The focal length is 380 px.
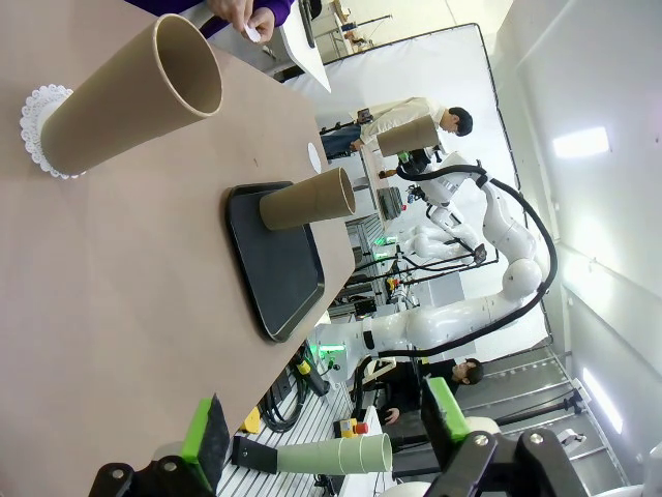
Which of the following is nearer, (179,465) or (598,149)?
(179,465)

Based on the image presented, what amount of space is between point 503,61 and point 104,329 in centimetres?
450.9

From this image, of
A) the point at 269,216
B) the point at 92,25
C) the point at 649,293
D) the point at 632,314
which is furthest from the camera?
the point at 632,314

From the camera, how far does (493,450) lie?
9.1 cm

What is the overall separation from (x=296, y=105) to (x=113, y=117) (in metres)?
0.969

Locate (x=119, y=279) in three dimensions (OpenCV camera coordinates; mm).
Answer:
(-193, 21, 315)

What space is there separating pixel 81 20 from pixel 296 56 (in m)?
1.112

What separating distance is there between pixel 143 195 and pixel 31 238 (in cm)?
15.9

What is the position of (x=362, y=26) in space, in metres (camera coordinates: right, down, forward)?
(0.423, -2.597, 3.693)

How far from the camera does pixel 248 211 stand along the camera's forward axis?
0.619 m

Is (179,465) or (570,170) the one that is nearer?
(179,465)

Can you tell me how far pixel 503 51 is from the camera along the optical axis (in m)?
3.469

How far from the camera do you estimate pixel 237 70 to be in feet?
2.312

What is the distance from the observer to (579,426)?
9.491ft

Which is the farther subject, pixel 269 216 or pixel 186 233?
pixel 269 216

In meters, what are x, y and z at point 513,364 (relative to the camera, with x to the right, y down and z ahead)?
(2.387, 1.379, 4.216)

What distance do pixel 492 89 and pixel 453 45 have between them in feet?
1.836

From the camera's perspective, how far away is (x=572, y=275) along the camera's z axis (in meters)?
3.415

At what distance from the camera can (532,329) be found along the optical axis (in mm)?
3001

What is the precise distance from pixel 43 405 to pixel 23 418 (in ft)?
0.073

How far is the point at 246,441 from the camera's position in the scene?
655mm

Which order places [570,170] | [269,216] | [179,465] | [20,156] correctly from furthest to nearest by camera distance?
[570,170] > [269,216] > [20,156] > [179,465]

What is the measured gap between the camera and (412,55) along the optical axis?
3.087m
